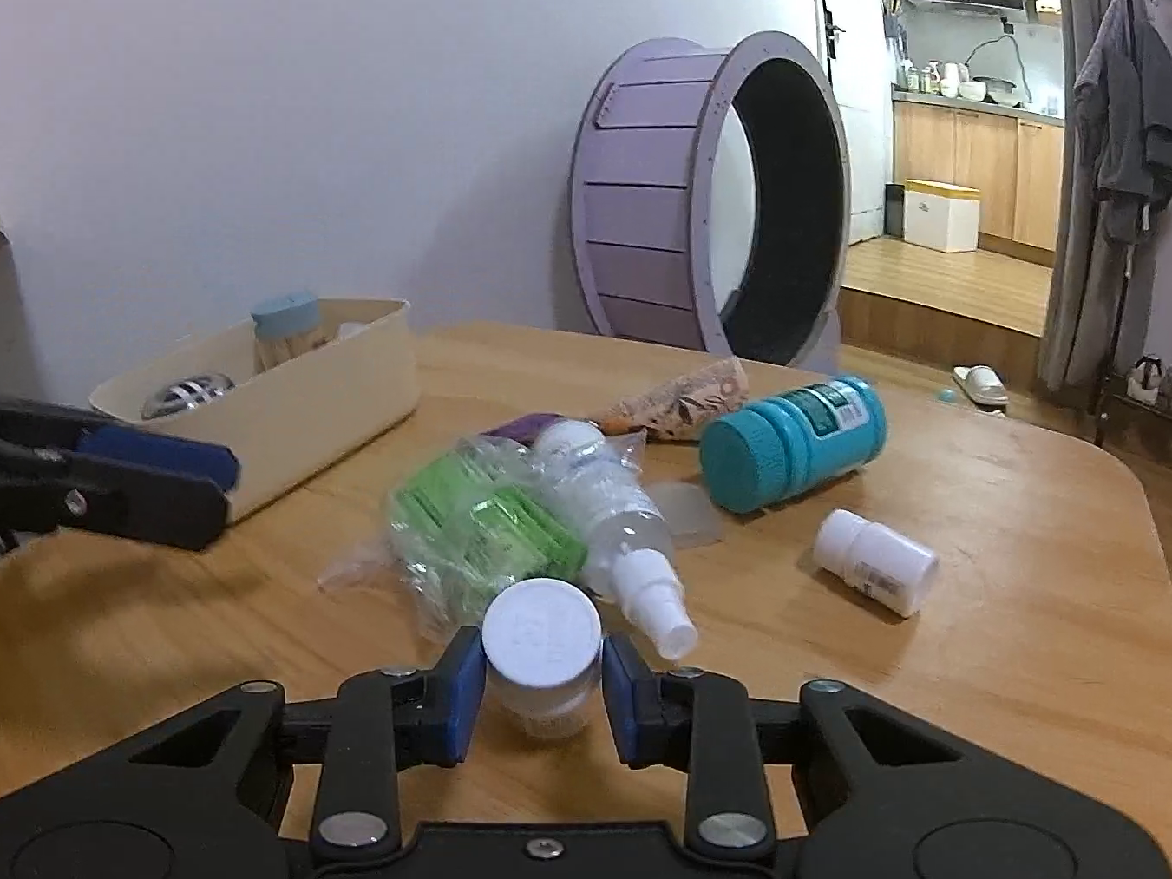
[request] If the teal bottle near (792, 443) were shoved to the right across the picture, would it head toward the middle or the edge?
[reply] the edge
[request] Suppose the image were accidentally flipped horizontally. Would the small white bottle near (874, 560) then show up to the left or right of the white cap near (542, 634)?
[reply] left
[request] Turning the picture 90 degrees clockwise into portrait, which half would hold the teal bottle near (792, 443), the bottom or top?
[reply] bottom
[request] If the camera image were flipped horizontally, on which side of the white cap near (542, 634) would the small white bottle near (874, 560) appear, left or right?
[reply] left
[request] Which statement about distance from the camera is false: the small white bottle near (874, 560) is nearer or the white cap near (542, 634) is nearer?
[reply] the small white bottle is nearer
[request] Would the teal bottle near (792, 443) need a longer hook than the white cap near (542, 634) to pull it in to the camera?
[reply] yes
